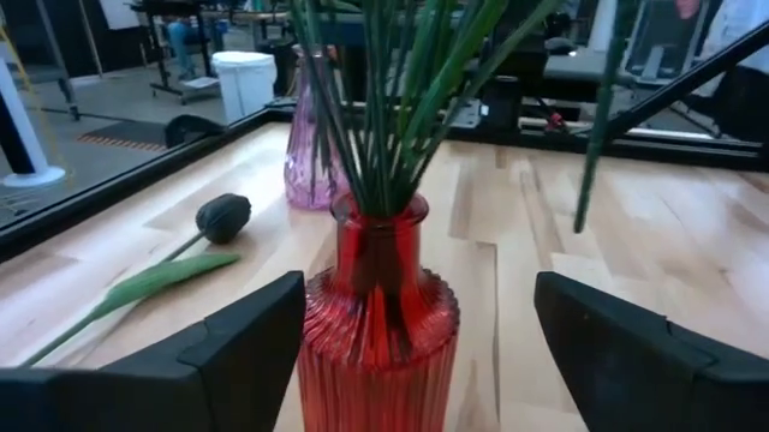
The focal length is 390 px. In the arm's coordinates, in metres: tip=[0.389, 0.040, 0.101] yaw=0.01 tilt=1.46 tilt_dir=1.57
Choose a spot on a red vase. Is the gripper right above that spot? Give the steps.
Red vase: at (382, 310)
Where the gripper would land: (423, 287)
Gap right in the picture ≈ -0.011 m
Gap up in the picture ≈ 0.003 m
Picture right, in the arm's axes = (cos(yaw), sin(yaw)) = (cos(0.01), sin(0.01)) = (1.000, 0.010)
Picture up, in the arm's axes = (-sin(yaw), cos(yaw)) = (-0.010, 1.000)
Move = gap right × picture right + gap up × picture up = -0.011 × (1.000, 0.010) + 0.003 × (-0.010, 1.000) = (-0.011, 0.003) m
New position = tip + move = (0.389, 0.040) + (-0.011, 0.003) = (0.378, 0.043) m
Length of the move = √((-0.011)² + 0.003²) = 0.011 m
Lined up (within 0.02 m)? 0.011 < 0.02, so yes
